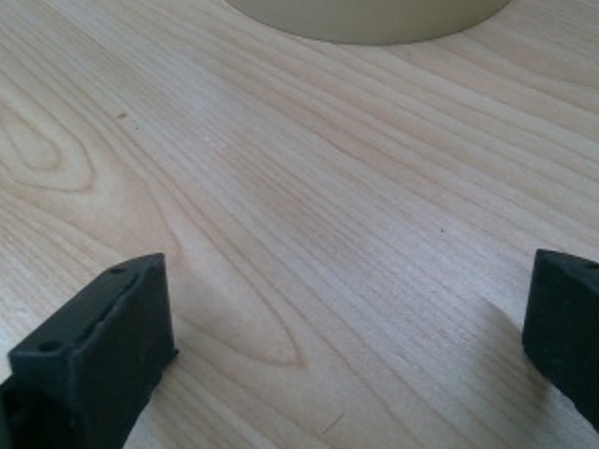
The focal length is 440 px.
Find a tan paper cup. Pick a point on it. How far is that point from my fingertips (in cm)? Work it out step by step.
Where the fingertips would meet: at (345, 268), depth ≈ 11.2 cm
Tan paper cup: at (375, 23), depth ≈ 14.4 cm
Forward = object depth - fingertip depth = 14.4 - 11.2 = 3.2 cm
Right of the fingertips ≈ 1.2 cm
Down from the fingertips ≈ -7.9 cm
Total distance = sqrt(forward^2 + right^2 + down^2) = sqrt(3.2^2 + 1.2^2 + (-7.9)^2) = 8.6 cm
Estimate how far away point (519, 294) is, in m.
0.107
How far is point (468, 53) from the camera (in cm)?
15.0
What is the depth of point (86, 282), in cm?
10.7
